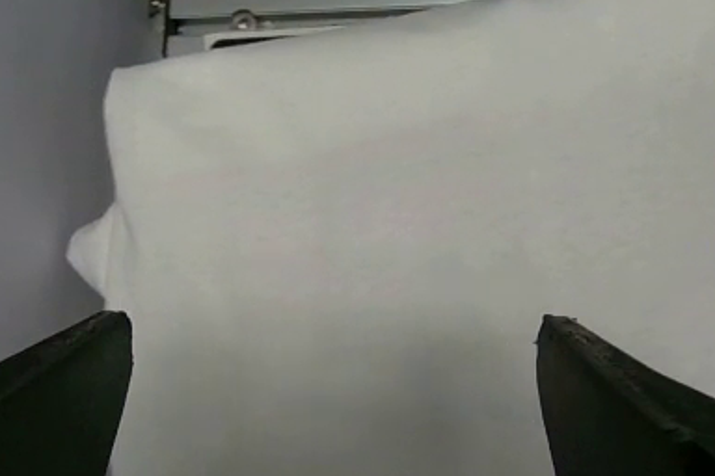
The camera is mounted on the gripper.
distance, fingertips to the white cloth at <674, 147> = 15.0 cm
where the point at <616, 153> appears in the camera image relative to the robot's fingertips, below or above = above
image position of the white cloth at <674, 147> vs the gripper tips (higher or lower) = higher
